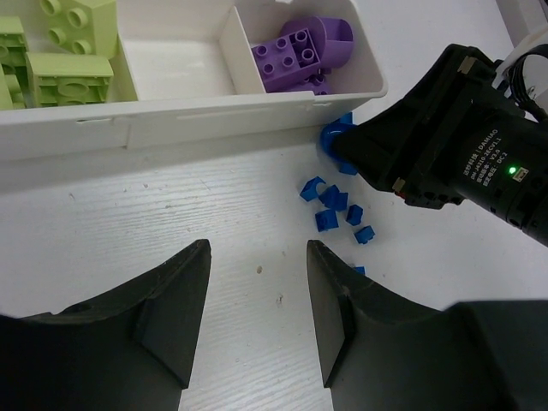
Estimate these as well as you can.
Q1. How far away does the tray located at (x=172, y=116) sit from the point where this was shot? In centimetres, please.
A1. around 18.4 centimeters

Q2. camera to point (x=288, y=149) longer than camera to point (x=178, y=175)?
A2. yes

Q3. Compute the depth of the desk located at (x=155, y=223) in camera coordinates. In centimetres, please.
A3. around 21.9 centimeters

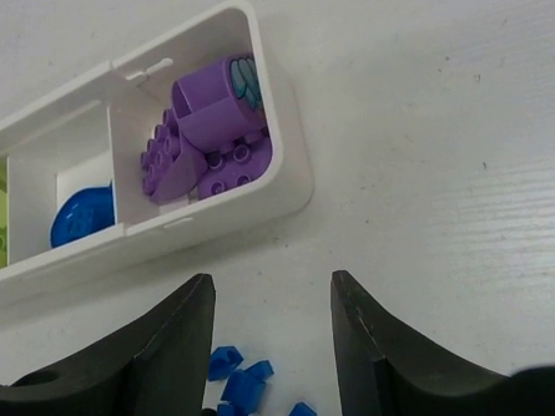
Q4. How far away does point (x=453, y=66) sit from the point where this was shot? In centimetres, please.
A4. around 23.1 centimeters

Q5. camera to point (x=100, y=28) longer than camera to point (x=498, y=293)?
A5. yes

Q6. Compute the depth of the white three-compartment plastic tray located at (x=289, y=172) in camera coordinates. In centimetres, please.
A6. around 20.5 centimeters

